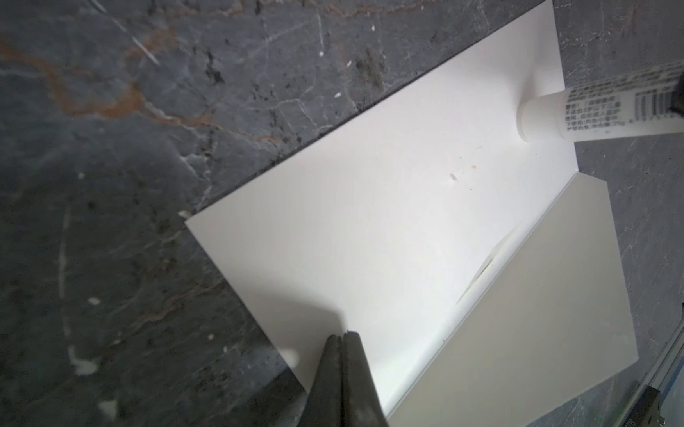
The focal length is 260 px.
The distance from the white glue stick at x=601, y=111 to the surface at x=108, y=107 is 18 cm.
Straight-line distance, the surface at x=117, y=62 to the surface at x=630, y=6: 36 cm.
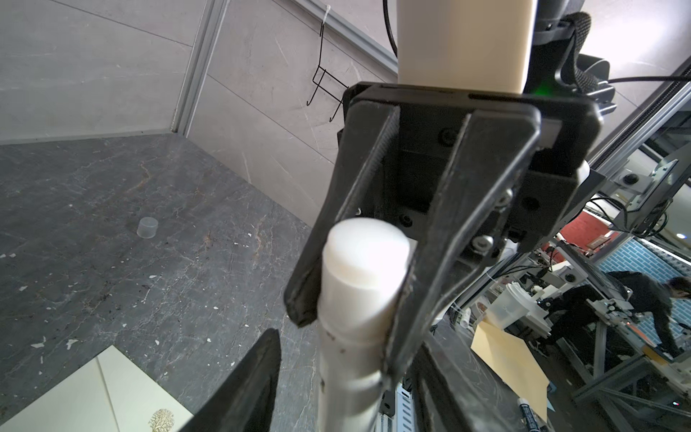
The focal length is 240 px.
The distance from the surface at x=230, y=163 to the surface at x=449, y=196 is 84 cm.
Straight-line distance, the surface at x=420, y=352 to the surface at x=357, y=198: 5 cm.
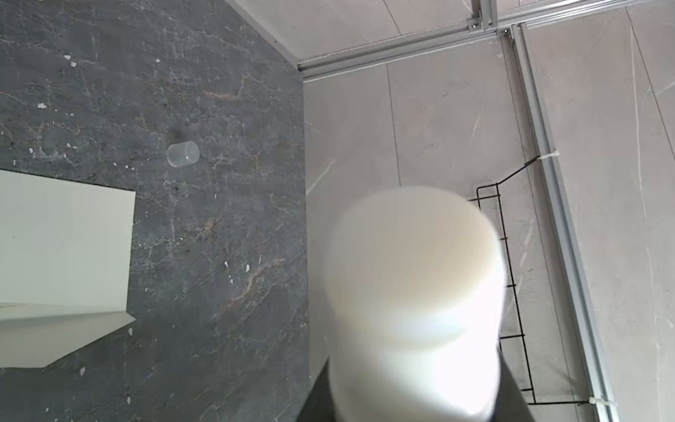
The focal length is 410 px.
The distance from the surface at x=214, y=112 to the surface at x=561, y=300 is 62 cm.
Straight-line distance, the surface at x=113, y=149 to the surface at x=643, y=307: 77 cm.
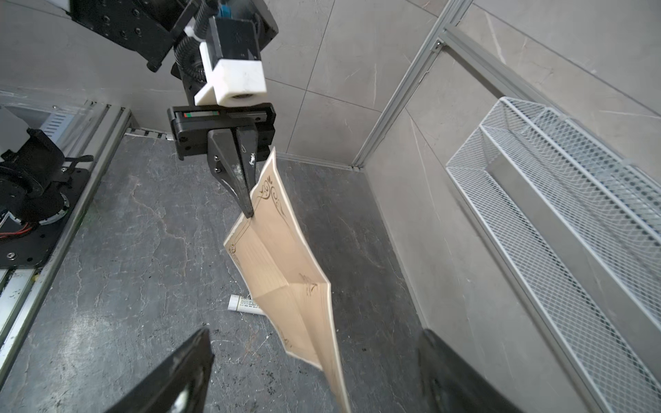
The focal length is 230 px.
The distance from the letter at x=282, y=257 to the surface at x=400, y=213 is 57 cm.
Straight-line distance, the surface at x=82, y=177 to the surface at x=295, y=186: 46 cm.
